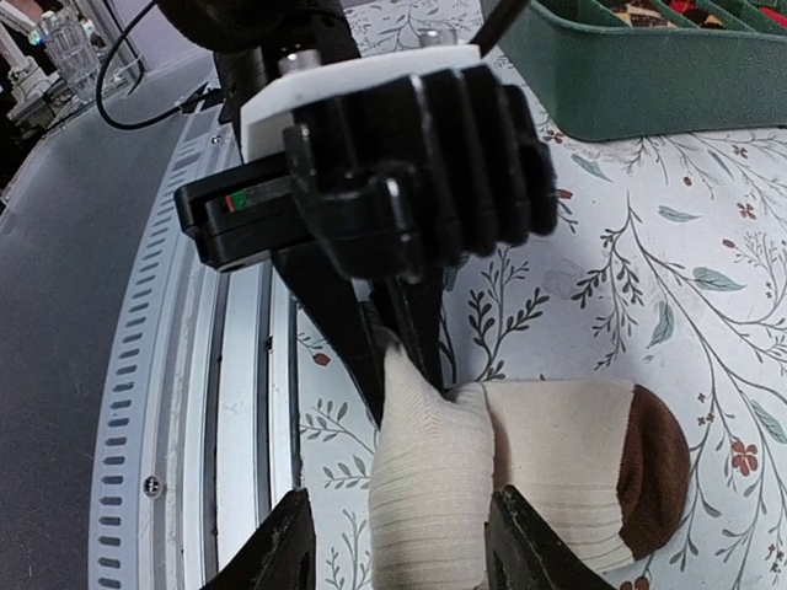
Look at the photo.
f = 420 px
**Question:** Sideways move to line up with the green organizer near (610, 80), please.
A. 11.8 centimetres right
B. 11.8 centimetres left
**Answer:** A

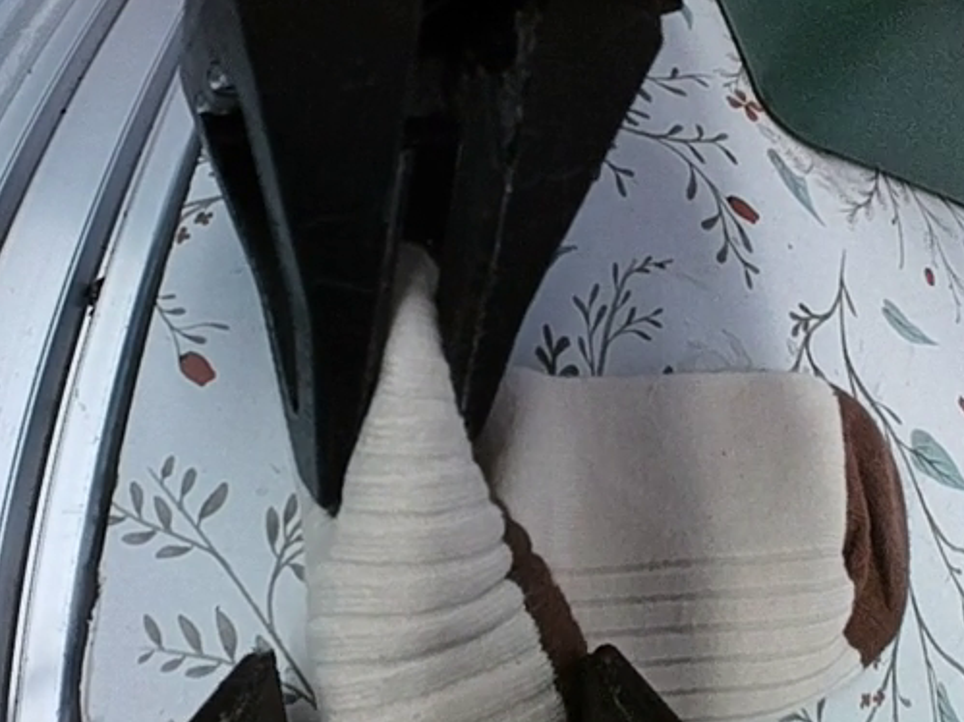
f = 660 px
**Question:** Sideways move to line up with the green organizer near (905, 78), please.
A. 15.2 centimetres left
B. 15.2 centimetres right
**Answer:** B

